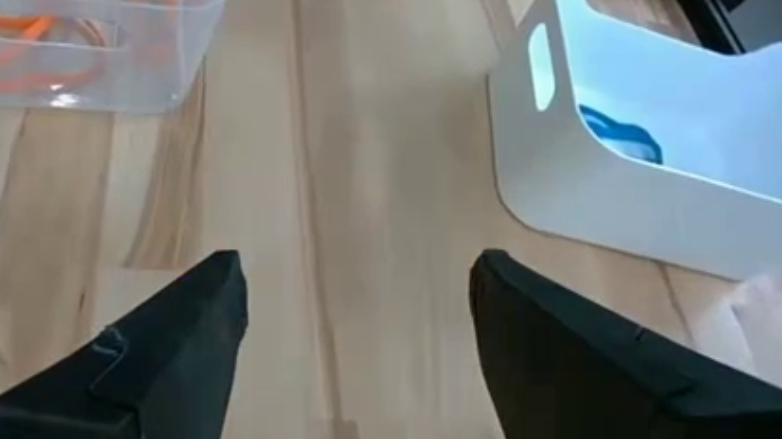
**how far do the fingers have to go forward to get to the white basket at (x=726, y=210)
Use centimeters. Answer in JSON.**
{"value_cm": 18.3}

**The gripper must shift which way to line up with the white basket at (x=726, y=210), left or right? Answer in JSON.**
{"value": "right"}

